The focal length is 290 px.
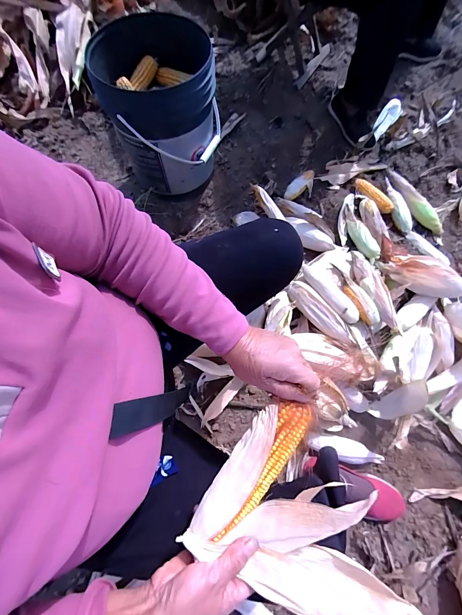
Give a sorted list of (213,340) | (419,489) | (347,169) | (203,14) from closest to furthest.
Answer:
(213,340), (419,489), (347,169), (203,14)

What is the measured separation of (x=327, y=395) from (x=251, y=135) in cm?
102.4

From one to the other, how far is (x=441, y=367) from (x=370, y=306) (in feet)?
0.991

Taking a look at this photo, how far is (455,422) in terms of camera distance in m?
0.808

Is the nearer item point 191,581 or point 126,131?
point 191,581

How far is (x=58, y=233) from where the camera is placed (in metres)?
0.241

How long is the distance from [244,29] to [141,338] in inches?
58.14

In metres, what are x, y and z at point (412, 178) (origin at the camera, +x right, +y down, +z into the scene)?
(0.686, -0.485, 1.093)

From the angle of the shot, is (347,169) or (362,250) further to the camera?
(347,169)

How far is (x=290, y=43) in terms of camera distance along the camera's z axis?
4.012 ft

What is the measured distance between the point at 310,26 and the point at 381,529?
1.814 m

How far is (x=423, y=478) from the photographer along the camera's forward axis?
762 mm

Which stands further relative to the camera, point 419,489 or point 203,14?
point 203,14

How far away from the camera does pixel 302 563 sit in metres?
0.294

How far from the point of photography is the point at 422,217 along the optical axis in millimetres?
994

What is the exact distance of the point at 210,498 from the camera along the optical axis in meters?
0.321

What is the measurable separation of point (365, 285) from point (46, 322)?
0.805 meters

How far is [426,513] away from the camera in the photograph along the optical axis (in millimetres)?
728

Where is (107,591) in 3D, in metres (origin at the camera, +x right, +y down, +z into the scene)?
(-0.131, 0.301, 0.303)

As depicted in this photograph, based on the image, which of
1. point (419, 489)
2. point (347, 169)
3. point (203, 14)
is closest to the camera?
point (419, 489)

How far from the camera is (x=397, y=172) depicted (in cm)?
108.5

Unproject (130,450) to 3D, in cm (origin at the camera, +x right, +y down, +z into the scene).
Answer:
(-10.4, 14.7, 29.5)

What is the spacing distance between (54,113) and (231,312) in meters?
1.226
